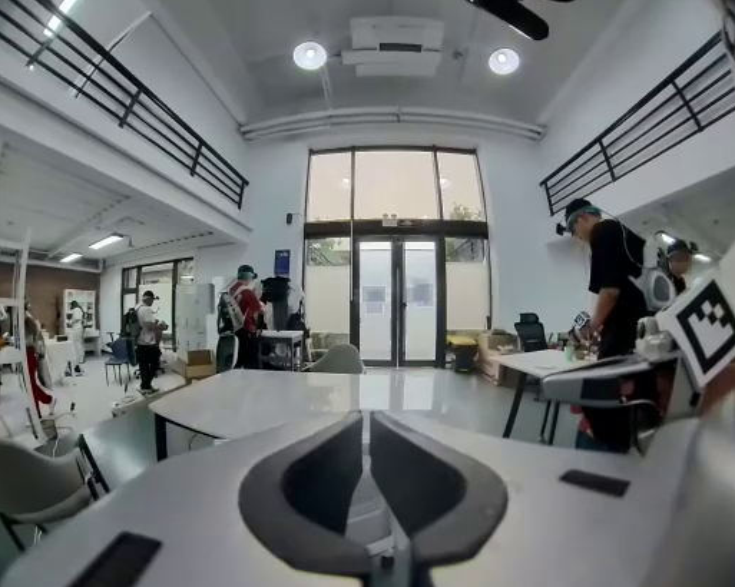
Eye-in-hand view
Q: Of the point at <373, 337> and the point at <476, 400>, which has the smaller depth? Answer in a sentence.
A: The point at <476, 400> is closer.
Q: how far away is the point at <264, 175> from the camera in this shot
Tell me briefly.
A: Approximately 394 centimeters.
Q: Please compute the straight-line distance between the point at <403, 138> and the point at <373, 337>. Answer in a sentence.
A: My estimate is 410 centimeters.
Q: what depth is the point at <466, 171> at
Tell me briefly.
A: Depth: 406 centimeters.
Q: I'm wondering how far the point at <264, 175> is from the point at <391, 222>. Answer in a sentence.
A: The distance is about 280 centimeters.
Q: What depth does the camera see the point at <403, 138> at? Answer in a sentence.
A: The depth is 399 centimeters.
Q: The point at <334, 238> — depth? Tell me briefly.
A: 407 centimeters or so.
